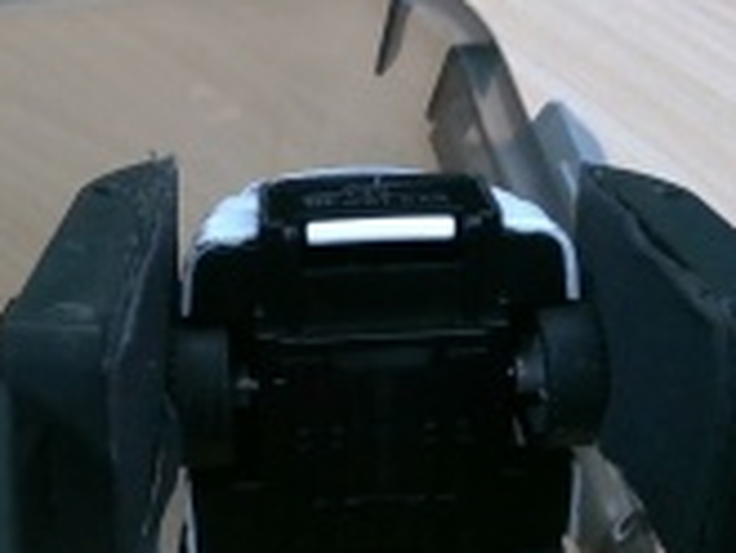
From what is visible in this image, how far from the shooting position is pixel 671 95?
1.201 ft

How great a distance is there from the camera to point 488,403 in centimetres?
9.4

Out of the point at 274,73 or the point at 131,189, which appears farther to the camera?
the point at 274,73

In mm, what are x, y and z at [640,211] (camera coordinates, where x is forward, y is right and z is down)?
(92, 25, -6)

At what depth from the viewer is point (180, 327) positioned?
93 millimetres

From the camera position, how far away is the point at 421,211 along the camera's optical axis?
0.307ft

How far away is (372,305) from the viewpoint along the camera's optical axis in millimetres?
93

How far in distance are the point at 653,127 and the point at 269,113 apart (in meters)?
0.186

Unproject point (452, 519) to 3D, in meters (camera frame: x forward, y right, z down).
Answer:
(0.096, 0.008, 0.023)

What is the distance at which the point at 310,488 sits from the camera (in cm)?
9.4

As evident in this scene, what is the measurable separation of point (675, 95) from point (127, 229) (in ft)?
1.041

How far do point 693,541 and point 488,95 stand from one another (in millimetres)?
122

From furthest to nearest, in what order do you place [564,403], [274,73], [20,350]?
[274,73]
[564,403]
[20,350]

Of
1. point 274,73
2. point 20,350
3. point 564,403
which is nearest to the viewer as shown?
point 20,350

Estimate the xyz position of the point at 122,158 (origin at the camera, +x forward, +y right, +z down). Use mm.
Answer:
(229, -59, -28)

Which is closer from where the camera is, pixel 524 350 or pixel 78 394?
pixel 78 394

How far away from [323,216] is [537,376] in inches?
0.98

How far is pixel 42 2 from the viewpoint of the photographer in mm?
189

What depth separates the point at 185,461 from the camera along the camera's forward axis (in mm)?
91

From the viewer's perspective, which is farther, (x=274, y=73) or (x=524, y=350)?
(x=274, y=73)

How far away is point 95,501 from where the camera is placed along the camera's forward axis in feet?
0.244

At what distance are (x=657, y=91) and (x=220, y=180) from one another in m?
0.198
